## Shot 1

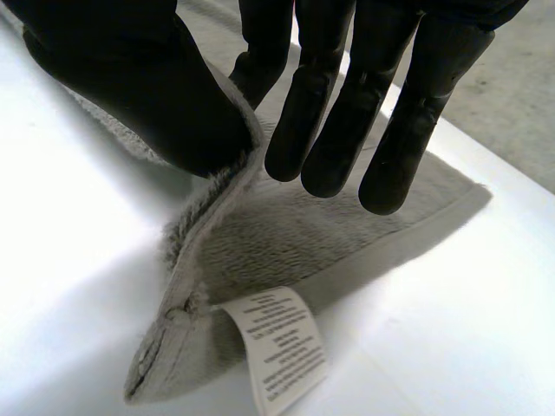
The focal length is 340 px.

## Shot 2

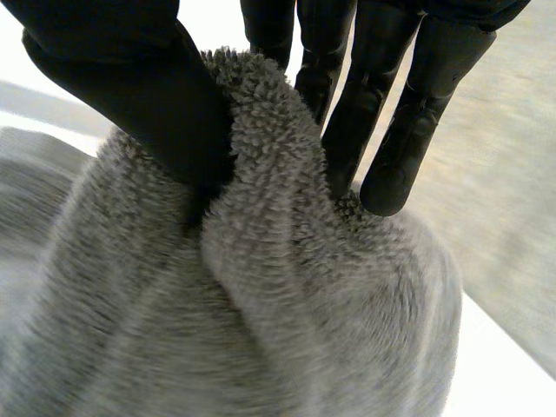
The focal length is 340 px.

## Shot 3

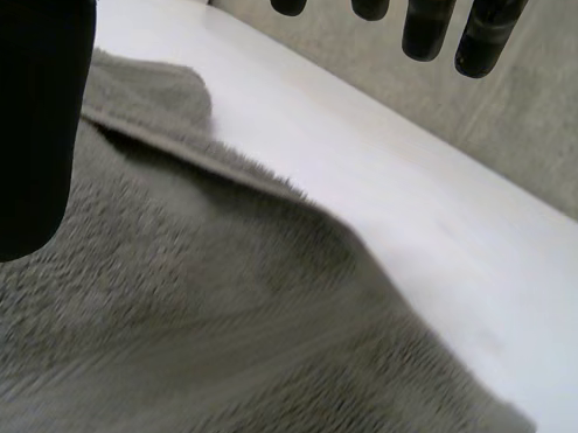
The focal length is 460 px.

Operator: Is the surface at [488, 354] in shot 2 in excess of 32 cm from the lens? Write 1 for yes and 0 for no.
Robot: 1
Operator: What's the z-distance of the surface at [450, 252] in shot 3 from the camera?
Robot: 31.8 cm
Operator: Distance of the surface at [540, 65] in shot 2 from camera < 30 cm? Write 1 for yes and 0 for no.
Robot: 0
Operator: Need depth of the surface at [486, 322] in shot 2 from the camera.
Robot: 50.9 cm
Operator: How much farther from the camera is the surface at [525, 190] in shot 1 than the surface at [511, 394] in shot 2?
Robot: 12.5 cm
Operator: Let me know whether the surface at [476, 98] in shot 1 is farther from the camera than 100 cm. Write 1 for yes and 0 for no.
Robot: 0
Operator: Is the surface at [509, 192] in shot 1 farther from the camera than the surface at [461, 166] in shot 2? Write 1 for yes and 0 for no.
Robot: 0
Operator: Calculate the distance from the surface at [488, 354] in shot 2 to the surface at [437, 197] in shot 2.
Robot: 27.8 cm
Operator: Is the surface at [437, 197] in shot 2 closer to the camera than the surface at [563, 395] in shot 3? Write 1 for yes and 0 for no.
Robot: 0
